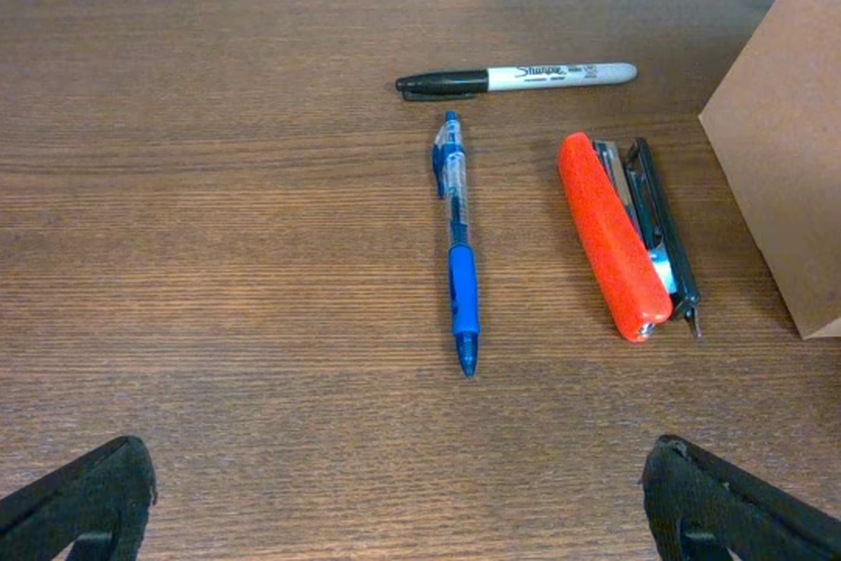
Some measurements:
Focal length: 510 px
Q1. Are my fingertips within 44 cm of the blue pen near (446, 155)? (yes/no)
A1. yes

